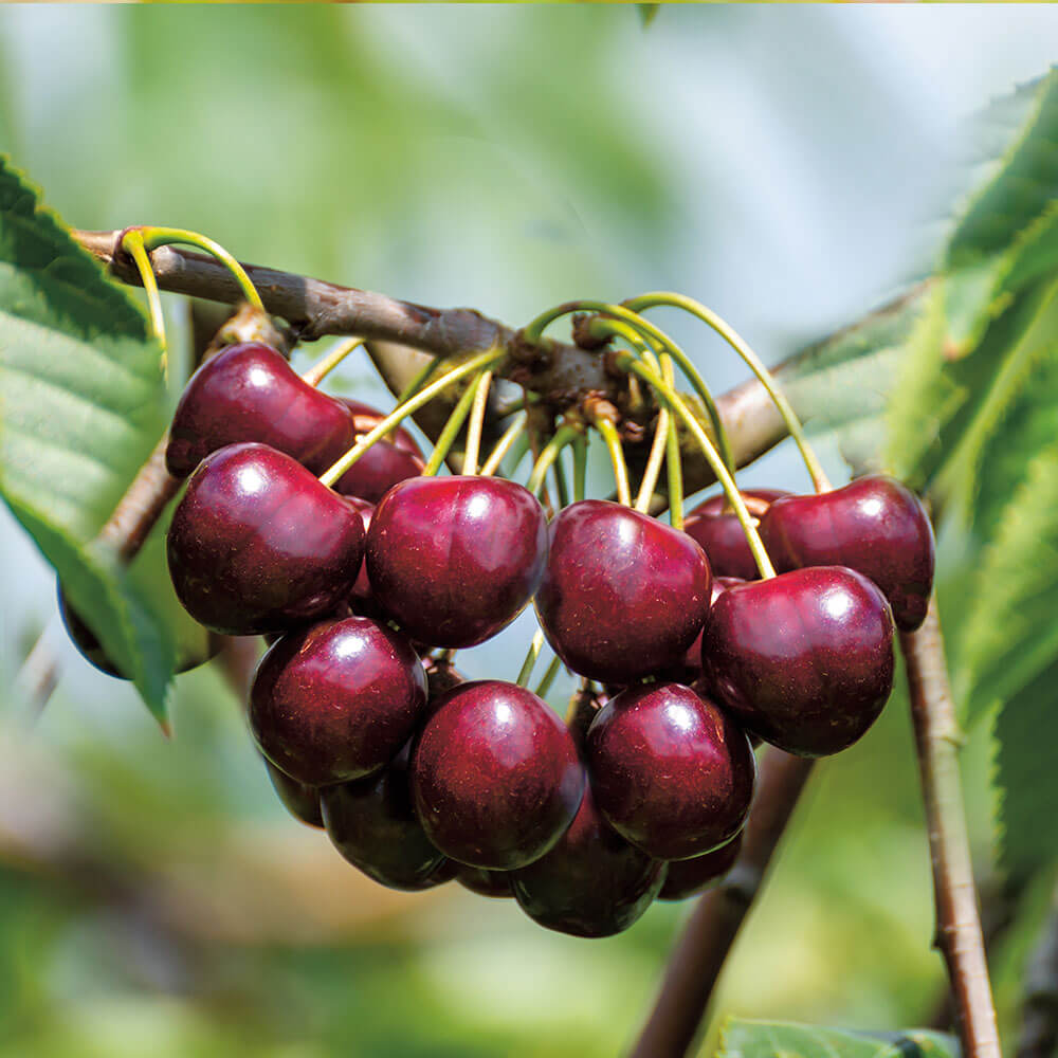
### longest dimension the cluster of cherries
(A) 0.06 meters (B) 0.09 meters
B

### Give me the range from the camera to the cluster of cherries.
(A) 0.03 meters (B) 0.06 meters (C) 0.24 meters (D) 0.12 meters
C

### Depth reading at the green stem at (709, 457)?
(A) 0.25 meters (B) 0.12 meters
A

